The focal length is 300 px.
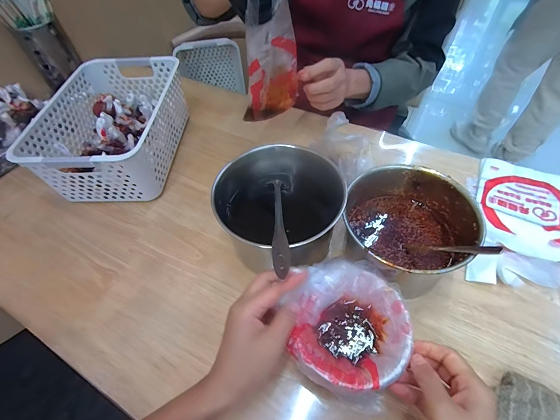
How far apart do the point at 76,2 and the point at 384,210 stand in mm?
891

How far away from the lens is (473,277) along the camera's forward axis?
40.2cm

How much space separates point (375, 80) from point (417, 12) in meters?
0.183

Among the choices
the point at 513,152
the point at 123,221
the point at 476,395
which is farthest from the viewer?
the point at 513,152

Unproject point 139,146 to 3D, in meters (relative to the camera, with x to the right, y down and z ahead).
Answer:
(-0.210, -0.096, 0.442)

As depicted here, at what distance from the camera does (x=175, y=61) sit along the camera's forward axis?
57.7cm

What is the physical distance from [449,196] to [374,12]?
0.476 metres

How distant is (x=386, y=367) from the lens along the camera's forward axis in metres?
0.297

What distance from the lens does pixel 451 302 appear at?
38.9 cm

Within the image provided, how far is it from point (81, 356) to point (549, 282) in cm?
61.1

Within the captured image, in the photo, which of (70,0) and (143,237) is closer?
(143,237)

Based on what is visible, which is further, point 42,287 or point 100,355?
point 42,287

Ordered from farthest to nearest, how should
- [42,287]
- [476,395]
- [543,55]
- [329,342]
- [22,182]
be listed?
[543,55], [22,182], [42,287], [329,342], [476,395]

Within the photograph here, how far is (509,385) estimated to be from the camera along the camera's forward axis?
0.317m

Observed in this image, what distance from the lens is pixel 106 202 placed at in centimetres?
51.9

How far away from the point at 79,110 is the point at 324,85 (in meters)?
0.469

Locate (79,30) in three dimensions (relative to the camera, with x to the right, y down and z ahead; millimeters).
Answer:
(-531, -474, 783)

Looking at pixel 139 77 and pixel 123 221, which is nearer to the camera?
pixel 123 221

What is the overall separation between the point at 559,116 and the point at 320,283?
1473mm

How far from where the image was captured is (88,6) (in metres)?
0.786

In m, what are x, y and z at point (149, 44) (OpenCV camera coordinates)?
(-0.470, -0.599, 1.069)

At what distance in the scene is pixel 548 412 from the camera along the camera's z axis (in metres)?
0.297

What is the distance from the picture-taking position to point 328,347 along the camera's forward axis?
328 millimetres
